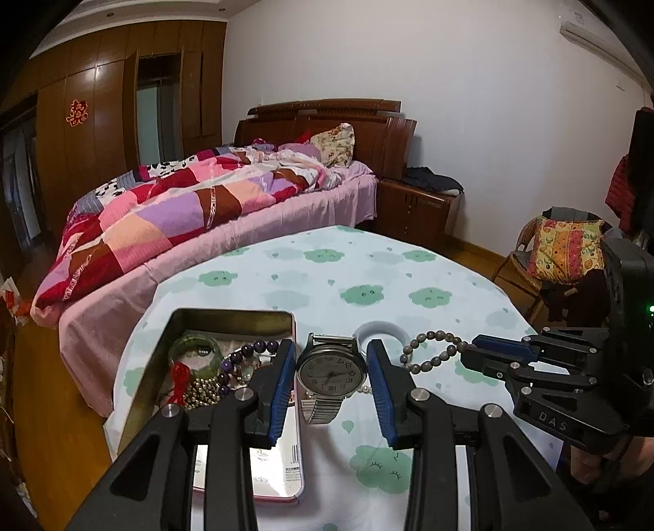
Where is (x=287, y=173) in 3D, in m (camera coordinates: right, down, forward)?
(-0.234, -0.594, 1.287)

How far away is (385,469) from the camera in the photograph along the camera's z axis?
17.0cm

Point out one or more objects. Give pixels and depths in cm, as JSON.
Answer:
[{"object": "watch", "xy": [332, 369], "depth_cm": 11.5}]

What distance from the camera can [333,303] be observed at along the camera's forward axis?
1.166ft

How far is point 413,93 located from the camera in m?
1.427

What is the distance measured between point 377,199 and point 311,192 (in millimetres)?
565

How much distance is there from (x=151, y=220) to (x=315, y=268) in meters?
0.690

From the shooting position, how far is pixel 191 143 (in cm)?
255.4

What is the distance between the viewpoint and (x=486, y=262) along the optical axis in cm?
168.2

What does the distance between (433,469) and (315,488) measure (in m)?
0.169

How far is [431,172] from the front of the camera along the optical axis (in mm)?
1680

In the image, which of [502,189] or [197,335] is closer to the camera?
[197,335]

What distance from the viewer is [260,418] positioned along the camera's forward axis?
69 mm

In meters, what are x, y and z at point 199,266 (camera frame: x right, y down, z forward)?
(-0.230, -0.027, 0.403)

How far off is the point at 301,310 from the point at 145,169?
2.057 metres

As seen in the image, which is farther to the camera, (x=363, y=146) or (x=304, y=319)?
(x=363, y=146)

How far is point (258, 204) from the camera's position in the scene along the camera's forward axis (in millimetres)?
1046

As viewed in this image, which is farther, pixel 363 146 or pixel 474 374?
pixel 363 146
